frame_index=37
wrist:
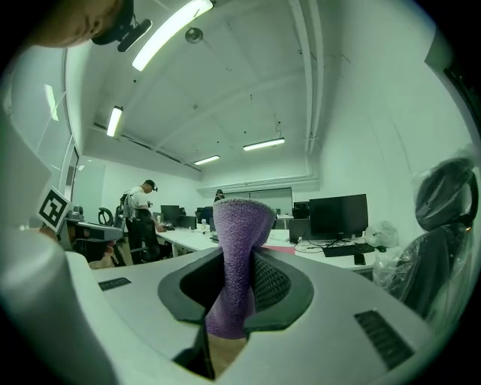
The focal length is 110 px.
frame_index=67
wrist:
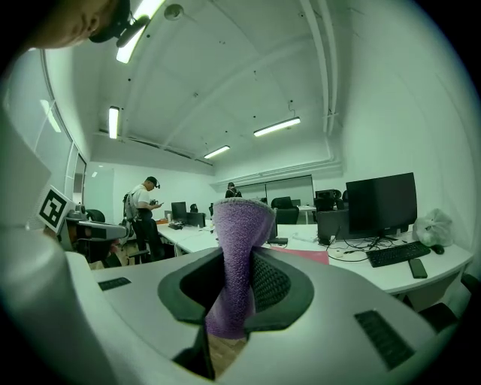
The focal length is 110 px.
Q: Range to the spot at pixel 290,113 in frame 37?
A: 2.43 meters.
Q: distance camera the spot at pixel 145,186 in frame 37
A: 1.65 meters.
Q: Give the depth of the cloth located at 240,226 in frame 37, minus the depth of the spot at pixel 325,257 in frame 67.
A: -0.46 meters.
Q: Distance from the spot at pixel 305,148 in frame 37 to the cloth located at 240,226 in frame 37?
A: 3.95 meters.
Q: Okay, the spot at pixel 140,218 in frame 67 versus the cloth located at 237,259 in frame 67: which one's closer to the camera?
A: The cloth located at 237,259 in frame 67.
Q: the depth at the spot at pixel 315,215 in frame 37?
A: 0.99 meters.
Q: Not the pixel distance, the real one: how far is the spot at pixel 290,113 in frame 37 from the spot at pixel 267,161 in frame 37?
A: 2.03 meters.
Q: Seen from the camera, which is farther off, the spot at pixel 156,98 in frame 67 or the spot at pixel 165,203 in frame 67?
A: The spot at pixel 165,203 in frame 67.
